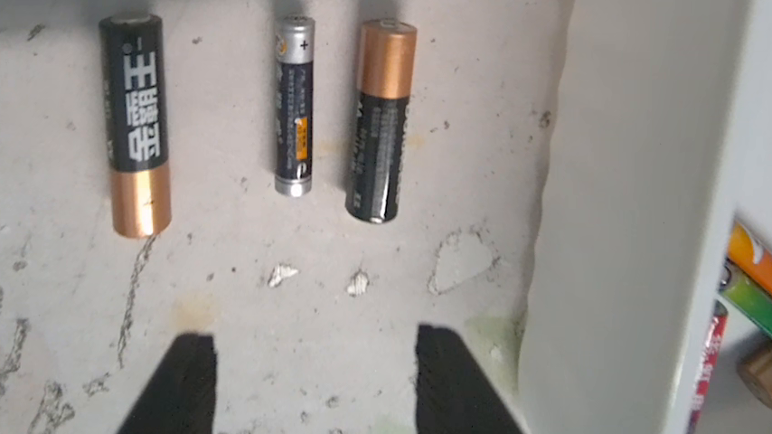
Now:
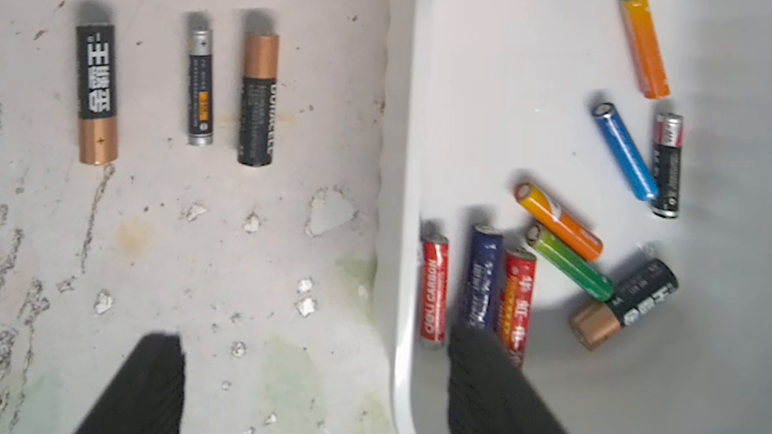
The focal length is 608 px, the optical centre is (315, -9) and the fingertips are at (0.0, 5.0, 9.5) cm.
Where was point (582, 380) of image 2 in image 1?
out of view
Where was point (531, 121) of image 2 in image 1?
[751, 139]
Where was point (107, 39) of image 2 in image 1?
[152, 44]
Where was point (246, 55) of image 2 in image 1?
[363, 59]
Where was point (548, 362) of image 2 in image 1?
[714, 423]
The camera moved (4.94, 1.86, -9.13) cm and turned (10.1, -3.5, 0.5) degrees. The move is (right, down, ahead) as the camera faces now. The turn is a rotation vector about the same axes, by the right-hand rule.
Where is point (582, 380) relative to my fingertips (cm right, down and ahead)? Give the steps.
Match in image 1: out of view, so can't triangulate
Depth ≈ 25.9 cm
Right of the camera ≈ 11.4 cm
Down from the camera ≈ 15.4 cm
Offset = (right, down, depth) - fingertips = (11.4, 15.4, 25.9) - (0.0, 5.0, 9.5) = (11.4, 10.4, 16.4) cm
Would the fingertips close on that exact spot? no
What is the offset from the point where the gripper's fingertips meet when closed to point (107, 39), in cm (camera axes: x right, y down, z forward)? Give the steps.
Match in image 1: (152, 44)
Lens distortion: small
With the camera's turn undone = (152, 44) rotated by (-10.1, 3.5, -0.5) degrees = (188, 155)
Disparity in y = 155 - 39 = 116 px
Pixels from centre = 155 - (-9) = 164 px
Depth = (focal length · move down - pixels from centre · move ahead) / disparity = (608 · 1.86 - 164 · (-9.13)) / 116 = (1130.88 - (-1497.32)) / 116 = 2628.2 / 116 = 22.7 cm
Right of the camera ≈ -7.8 cm
Down from the camera ≈ 1.6 cm
Offset = (right, down, depth) - fingertips = (-7.8, 1.6, 22.7) - (0.0, 5.0, 9.5) = (-7.8, -3.4, 13.2) cm
Would the fingertips close on that exact spot? no
